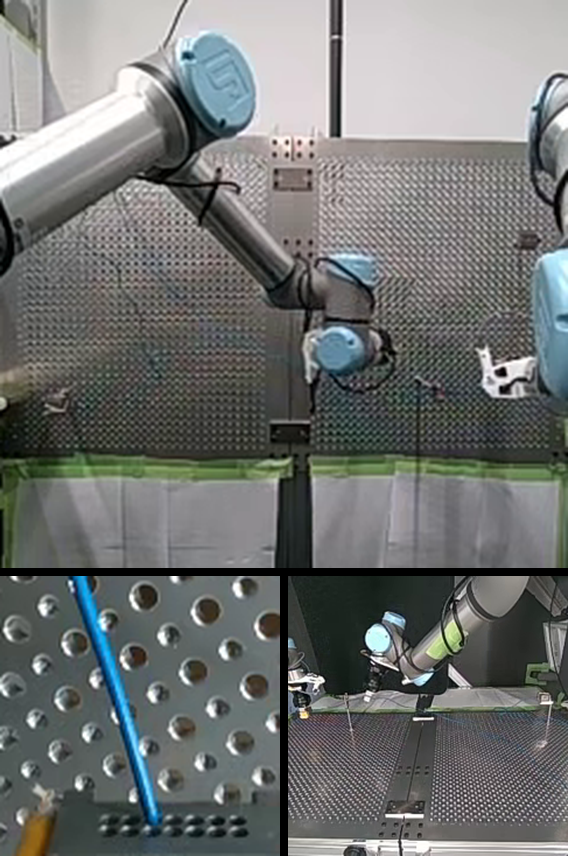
Estimate how far from the lens the connector near (170,838) is.
A. 116mm
B. 62mm
-> A
Depth check: is the point at (85,849) in front of the point at (217,730) from the camera's point of view?
A. Yes
B. No
-> A
I'm trying to figure out how much farther back the point at (177,760) is than the point at (229,831). Any idea?
A. 51mm
B. 117mm
C. 77mm
-> B
What depth does the camera see the point at (222,577) at?
A. 210mm
B. 140mm
-> A
Could you check if the point at (64,784) is closer to the camera than 310mm?
A. Yes
B. No
-> A
Distance of the point at (175,642) from the lens?
A. 117mm
B. 222mm
-> B
distance from the point at (177,760) to the connector near (170,838)?
A. 59mm
B. 84mm
C. 118mm
-> C
